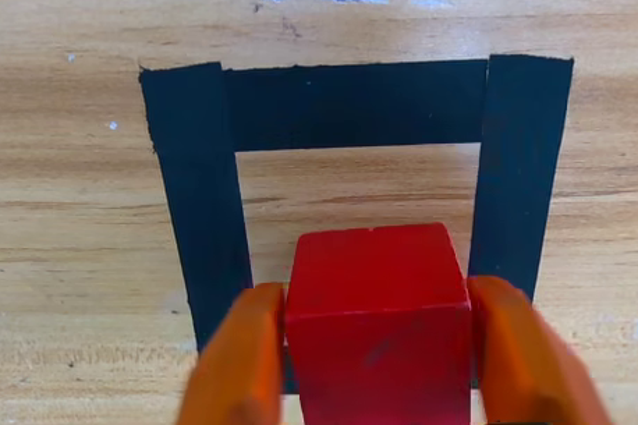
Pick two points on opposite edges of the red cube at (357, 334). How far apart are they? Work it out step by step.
Actual size ≈ 3.9 cm
Endpoints: (288, 339), (470, 328)
Apparent size = √((470 - 288)² + (339 - 328)²) = 182 px
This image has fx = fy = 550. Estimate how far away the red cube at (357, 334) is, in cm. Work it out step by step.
Distance = focal length · actual size / apparent size = 550 · 3.9 / 182 = 11.8 cm
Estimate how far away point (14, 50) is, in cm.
12.8
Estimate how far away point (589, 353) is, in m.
0.170
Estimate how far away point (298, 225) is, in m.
0.150
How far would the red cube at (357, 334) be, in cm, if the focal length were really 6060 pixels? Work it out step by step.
Distance = focal length · actual size / apparent size = 6060 · 3.9 / 182 = 129.9 cm
